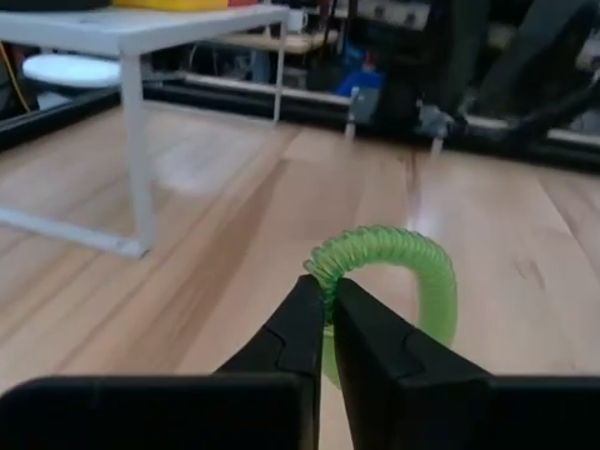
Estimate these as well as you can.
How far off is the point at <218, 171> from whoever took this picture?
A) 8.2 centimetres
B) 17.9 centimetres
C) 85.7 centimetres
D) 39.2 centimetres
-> D) 39.2 centimetres
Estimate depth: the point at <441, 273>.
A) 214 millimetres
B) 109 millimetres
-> B) 109 millimetres
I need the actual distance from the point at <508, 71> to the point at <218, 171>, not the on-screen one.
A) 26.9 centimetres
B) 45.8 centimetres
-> A) 26.9 centimetres
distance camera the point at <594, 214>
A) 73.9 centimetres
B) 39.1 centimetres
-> B) 39.1 centimetres
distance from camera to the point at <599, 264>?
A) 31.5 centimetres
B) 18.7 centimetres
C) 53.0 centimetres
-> A) 31.5 centimetres
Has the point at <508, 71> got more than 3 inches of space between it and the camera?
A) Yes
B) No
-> A) Yes
